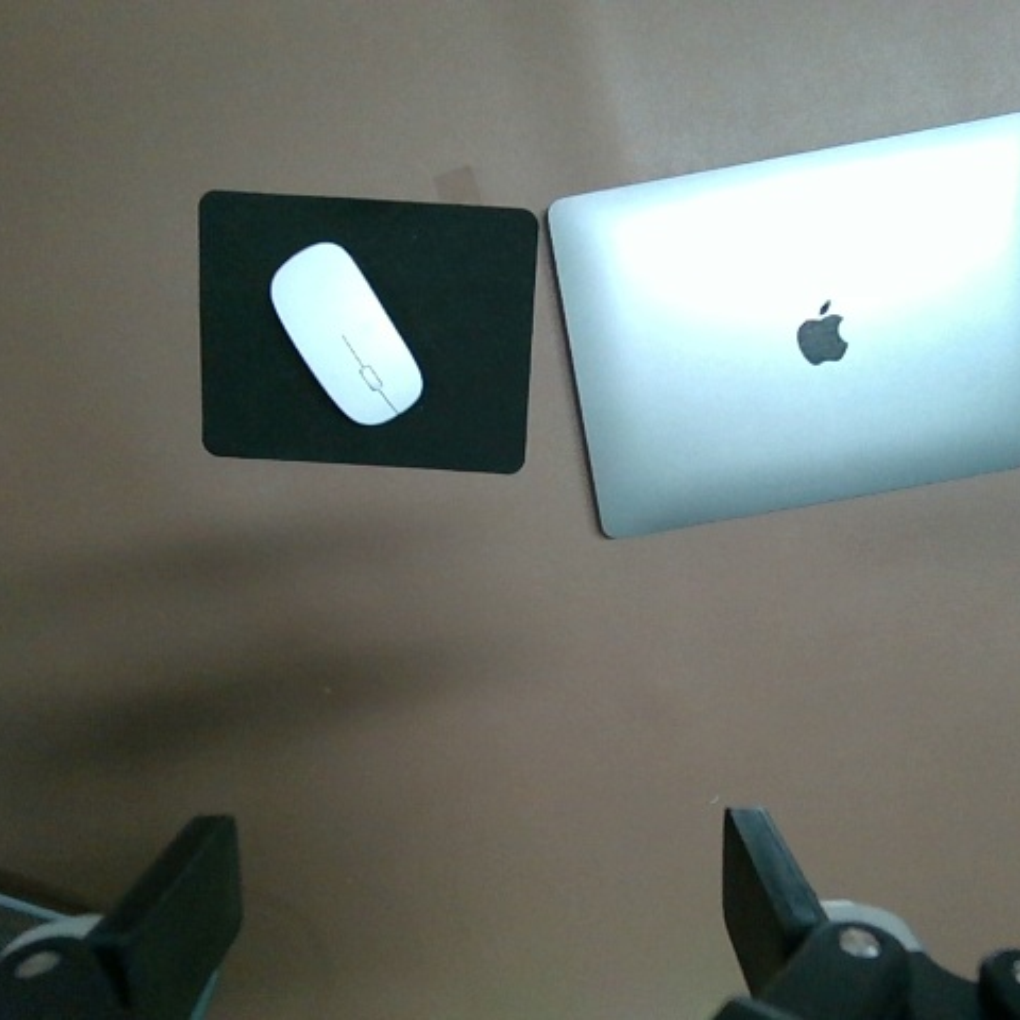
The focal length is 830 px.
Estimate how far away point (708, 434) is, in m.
0.52
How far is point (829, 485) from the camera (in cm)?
52.4
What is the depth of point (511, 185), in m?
0.49
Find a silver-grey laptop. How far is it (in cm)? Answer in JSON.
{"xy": [831, 324], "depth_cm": 50.1}
